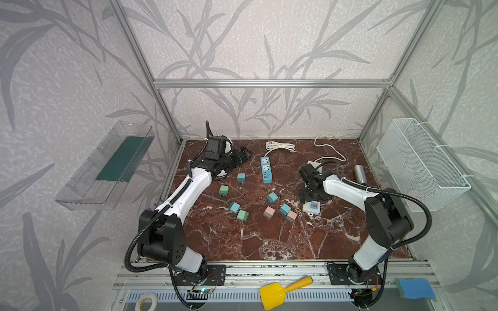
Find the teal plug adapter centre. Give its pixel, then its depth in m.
(272, 197), 0.959 m
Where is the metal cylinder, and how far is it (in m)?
(361, 176), 1.027 m
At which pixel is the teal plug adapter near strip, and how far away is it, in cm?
(241, 178), 103.2 cm
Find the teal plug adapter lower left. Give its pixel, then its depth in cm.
(235, 207), 92.5 cm
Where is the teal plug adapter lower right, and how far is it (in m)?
(285, 209), 0.918 m
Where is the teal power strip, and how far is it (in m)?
(265, 166), 1.075 m
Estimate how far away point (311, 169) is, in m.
0.776
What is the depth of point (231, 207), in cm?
91.9
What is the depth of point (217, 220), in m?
0.908
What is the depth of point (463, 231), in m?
0.648
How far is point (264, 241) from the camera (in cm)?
84.5
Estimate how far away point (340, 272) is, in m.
0.759
